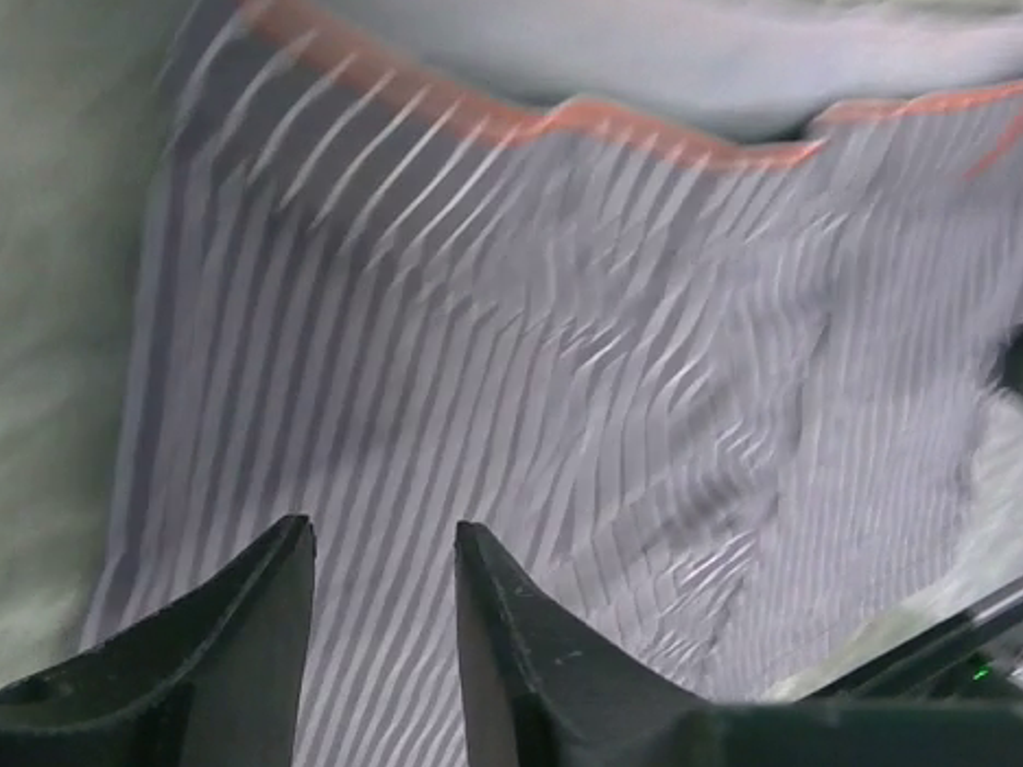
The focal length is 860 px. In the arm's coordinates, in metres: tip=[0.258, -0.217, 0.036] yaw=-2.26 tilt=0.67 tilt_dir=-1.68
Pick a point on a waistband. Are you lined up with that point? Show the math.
Waistband: pixel (595, 60)
Where the gripper would land if it went straight down: (312, 467)
Error right in the picture ≈ 0.061 m
Error up in the picture ≈ 0.071 m
Picture right, in the arm's axes = (cos(yaw), sin(yaw)) = (cos(-2.26), sin(-2.26)) = (-0.636, -0.772)
Picture up, in the arm's axes = (-sin(yaw), cos(yaw)) = (0.772, -0.636)
Move = error right · picture right + error up · picture up = 0.061 · (-0.636, -0.772) + 0.071 · (0.772, -0.636) = (0.016, -0.092) m
Target = tip + move = (0.258, -0.217) + (0.016, -0.092) = (0.274, -0.309) m
Length of the move = √(0.016² + (-0.092)²) = 0.093 m
Lined up (within 0.02 m)? 0.093 ≥ 0.02, so no
